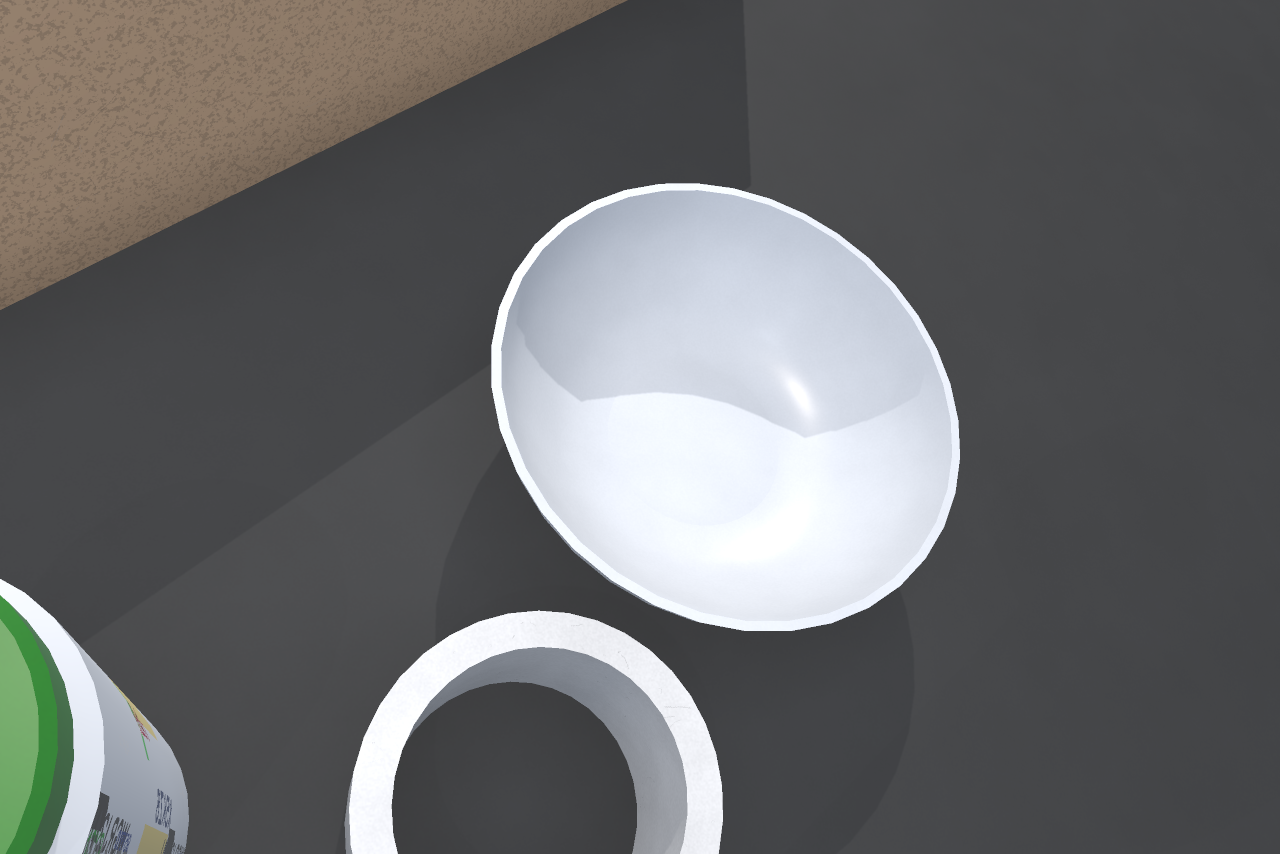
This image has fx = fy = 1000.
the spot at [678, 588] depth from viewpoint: 31.7 cm
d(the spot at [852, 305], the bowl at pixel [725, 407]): 6.0 cm
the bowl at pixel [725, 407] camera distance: 37.0 cm
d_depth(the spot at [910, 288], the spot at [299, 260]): 7.6 cm
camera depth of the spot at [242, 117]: 32.6 cm
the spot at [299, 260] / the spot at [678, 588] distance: 17.5 cm
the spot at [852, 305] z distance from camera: 36.9 cm
